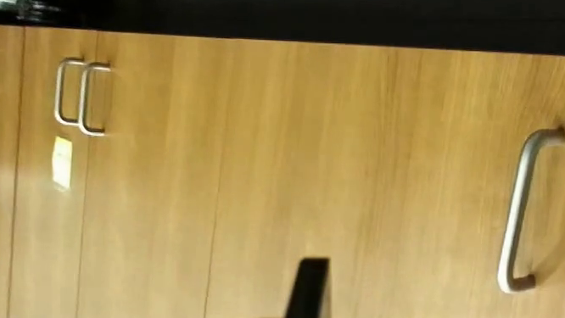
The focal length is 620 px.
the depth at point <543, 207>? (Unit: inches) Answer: Around 15 inches.
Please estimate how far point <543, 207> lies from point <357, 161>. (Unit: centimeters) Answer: About 18 centimeters apart.
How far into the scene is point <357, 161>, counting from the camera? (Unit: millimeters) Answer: That's 518 millimeters.
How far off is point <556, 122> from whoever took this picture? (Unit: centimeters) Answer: Approximately 37 centimeters.
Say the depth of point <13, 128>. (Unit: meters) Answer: Its depth is about 1.27 meters.
